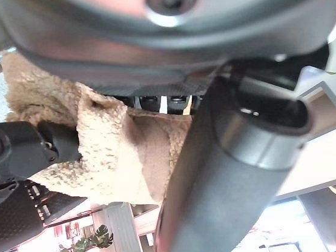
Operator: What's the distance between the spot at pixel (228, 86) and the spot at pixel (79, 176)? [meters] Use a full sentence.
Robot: The segment joining the spot at pixel (228, 86) and the spot at pixel (79, 176) has a length of 0.098 m.
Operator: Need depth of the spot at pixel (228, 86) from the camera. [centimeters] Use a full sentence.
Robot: The spot at pixel (228, 86) is at a depth of 5.5 cm.
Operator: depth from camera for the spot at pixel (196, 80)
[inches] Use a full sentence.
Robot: In this image, the depth of the spot at pixel (196, 80) is roughly 2.5 in.
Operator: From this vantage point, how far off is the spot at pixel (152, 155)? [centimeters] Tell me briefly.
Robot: The depth of the spot at pixel (152, 155) is 10.1 cm.
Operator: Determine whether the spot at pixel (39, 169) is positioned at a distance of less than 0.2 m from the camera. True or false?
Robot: True
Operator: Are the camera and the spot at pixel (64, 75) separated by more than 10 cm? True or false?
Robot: False
